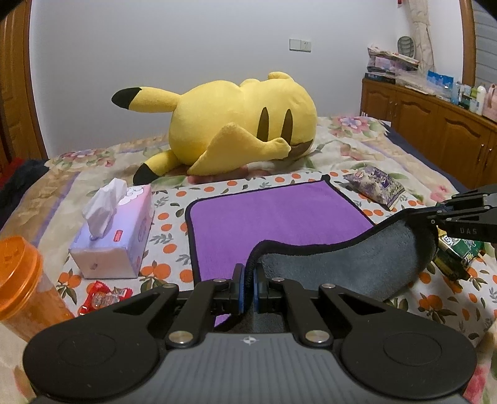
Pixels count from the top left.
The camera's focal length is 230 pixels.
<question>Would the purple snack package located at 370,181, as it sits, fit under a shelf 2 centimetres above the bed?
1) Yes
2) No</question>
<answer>2</answer>
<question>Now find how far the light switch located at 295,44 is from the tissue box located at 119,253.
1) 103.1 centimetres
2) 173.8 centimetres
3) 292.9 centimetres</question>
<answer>2</answer>
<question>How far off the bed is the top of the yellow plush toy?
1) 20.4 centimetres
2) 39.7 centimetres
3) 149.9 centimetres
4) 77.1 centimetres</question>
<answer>1</answer>
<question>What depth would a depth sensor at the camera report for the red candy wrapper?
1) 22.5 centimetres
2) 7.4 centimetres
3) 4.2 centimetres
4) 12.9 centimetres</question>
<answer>1</answer>
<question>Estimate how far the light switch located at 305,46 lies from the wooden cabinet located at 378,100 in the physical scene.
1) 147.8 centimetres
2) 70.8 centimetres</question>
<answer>2</answer>
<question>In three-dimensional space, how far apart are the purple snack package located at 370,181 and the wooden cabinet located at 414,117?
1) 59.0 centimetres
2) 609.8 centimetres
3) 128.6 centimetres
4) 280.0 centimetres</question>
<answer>3</answer>
